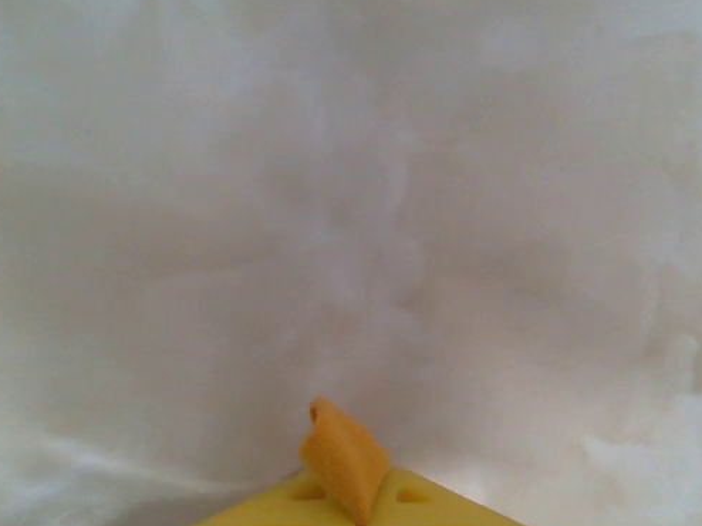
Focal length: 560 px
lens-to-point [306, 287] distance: 94 mm
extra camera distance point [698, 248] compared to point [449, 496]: 22 mm
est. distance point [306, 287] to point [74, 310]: 38 mm
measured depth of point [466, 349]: 97 mm
